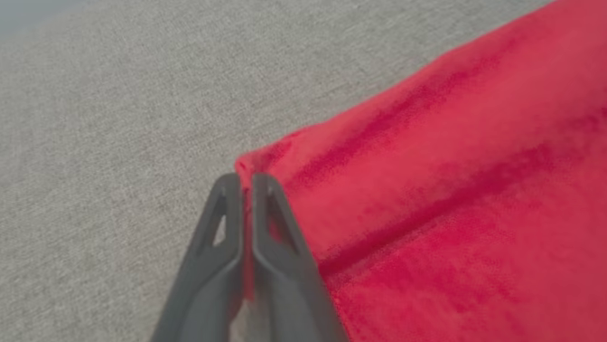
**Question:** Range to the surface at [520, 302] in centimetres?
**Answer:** 11.1 centimetres

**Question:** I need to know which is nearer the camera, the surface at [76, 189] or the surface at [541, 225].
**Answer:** The surface at [541, 225]

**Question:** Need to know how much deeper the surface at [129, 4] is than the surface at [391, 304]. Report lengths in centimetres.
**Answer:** 13.2 centimetres

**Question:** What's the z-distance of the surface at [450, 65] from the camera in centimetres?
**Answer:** 14.9 centimetres

